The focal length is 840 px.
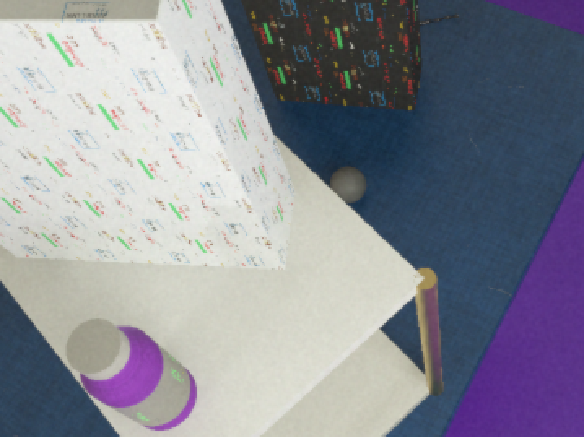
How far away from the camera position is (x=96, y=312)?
579 millimetres

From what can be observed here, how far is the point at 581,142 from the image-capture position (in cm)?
90.6

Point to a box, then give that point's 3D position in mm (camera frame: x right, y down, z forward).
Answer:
(56,80), at (-104, -61, 381)

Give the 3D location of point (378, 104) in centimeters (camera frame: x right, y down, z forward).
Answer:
(9.9, -13.0, 96.3)

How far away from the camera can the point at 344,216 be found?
0.58 m

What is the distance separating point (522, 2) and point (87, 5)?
1714 mm

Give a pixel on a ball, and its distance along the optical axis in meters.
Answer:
(348, 184), 0.892 meters

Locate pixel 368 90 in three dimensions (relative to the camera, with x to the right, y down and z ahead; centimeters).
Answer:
(8.6, -14.3, 93.9)

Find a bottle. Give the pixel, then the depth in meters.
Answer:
[132, 374], 0.457 meters

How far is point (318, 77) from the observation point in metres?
0.94

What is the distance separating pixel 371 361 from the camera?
0.83m

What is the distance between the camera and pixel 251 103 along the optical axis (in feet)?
1.54

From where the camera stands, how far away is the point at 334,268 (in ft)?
1.84

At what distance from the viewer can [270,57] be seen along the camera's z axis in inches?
36.22
